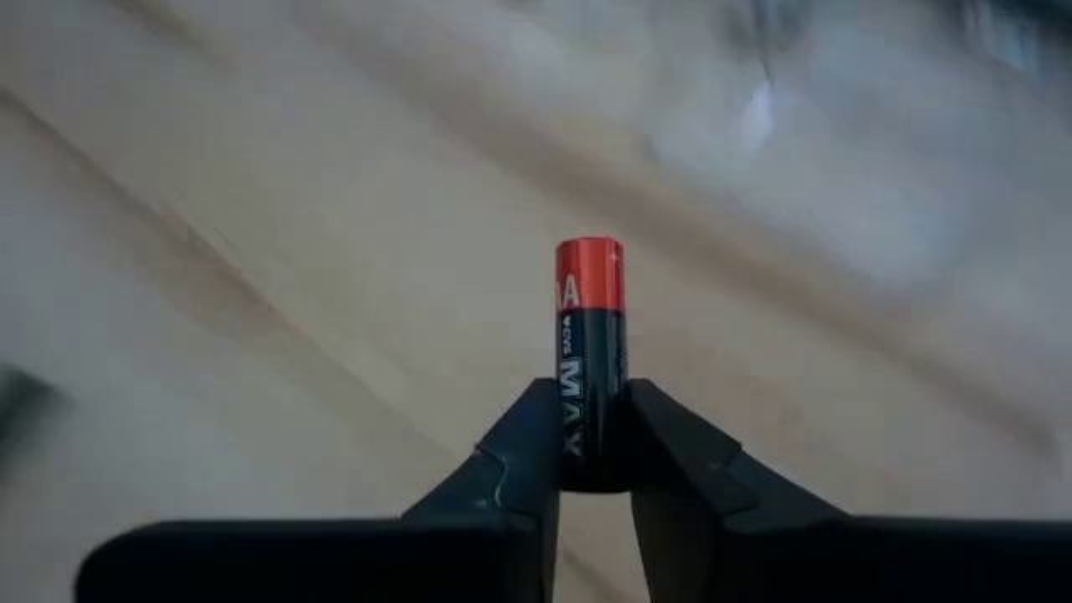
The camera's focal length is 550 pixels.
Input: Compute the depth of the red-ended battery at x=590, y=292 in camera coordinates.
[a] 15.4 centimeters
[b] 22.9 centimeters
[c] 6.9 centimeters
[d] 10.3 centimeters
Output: d
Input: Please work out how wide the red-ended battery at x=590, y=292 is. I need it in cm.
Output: 1.3 centimeters
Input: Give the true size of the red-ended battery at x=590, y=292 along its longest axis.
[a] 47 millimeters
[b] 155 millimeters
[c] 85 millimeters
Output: a
